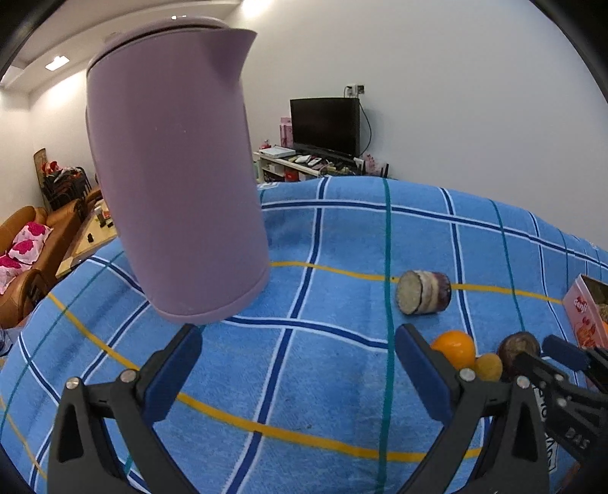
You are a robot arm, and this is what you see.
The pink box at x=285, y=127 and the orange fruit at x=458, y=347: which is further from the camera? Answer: The pink box
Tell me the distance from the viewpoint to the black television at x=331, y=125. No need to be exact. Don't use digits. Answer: One hundred fifty-four centimetres
